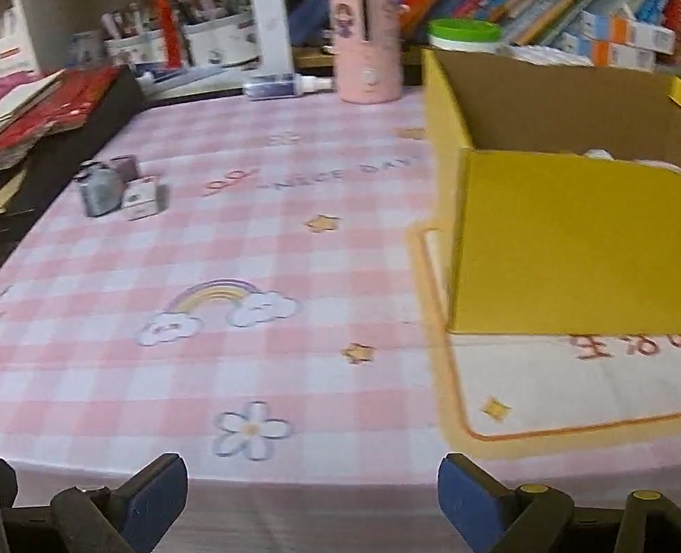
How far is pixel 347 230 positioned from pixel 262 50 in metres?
0.402

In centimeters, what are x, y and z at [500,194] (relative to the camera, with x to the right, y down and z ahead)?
(7.7, -4.1, 24.3)

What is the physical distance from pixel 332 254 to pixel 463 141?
6.19 inches

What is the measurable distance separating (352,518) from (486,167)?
182 millimetres

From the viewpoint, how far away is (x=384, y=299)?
1.089 feet

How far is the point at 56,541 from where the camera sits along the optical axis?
0.234ft

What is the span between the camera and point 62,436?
0.255 metres

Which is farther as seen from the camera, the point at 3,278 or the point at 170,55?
the point at 170,55

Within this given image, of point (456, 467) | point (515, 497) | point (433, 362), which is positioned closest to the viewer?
point (515, 497)

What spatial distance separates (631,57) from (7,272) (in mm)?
862

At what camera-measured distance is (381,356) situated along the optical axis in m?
0.293

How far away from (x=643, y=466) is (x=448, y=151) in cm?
20.6

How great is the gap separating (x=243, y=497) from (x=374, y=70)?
52.5 centimetres

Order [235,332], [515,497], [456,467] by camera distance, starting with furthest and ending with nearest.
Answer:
[235,332] → [456,467] → [515,497]

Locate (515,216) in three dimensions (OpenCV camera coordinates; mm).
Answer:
(87, -31, 249)

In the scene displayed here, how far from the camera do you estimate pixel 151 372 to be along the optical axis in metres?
0.292

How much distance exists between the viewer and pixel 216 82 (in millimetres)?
784

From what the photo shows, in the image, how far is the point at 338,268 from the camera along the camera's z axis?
36.0cm

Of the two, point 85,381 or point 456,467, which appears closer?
point 456,467

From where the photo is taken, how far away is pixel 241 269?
368 mm

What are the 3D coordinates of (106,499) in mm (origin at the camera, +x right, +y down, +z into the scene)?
(-47, 44, 89)

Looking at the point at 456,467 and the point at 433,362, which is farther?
the point at 433,362

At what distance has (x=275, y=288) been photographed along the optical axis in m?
0.348
